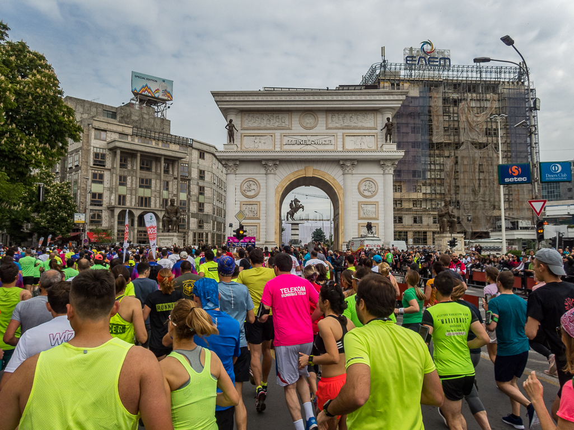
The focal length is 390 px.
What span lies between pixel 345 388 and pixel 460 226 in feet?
185

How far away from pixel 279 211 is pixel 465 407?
30.2 metres

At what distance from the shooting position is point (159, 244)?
1221 inches

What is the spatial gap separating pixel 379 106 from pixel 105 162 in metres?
36.5

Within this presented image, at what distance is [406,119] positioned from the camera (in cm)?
5656

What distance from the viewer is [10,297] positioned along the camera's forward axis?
223 inches

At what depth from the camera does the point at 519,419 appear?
5059 millimetres

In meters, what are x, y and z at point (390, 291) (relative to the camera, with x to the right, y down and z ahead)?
(0.73, 0.54, 2.75)

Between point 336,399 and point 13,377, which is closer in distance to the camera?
point 13,377

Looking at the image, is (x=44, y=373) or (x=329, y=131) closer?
(x=44, y=373)

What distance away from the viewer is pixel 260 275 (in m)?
6.24

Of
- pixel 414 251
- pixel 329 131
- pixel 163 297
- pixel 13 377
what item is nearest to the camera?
pixel 13 377

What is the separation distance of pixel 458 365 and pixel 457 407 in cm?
43

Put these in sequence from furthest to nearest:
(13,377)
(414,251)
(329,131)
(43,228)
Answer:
1. (43,228)
2. (329,131)
3. (414,251)
4. (13,377)

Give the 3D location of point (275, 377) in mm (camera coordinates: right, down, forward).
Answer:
(-207, 3002, 7199)

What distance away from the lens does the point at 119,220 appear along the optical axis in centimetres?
5084

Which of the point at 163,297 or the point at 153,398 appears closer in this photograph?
the point at 153,398

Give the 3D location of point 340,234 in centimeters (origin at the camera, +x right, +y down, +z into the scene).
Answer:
(469, 173, 3434)

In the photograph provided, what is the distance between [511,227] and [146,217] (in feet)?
181

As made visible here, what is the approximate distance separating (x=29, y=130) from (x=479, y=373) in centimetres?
1851

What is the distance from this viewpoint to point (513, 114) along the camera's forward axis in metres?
56.4

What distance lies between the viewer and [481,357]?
8.56 m

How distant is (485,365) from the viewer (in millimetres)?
7797
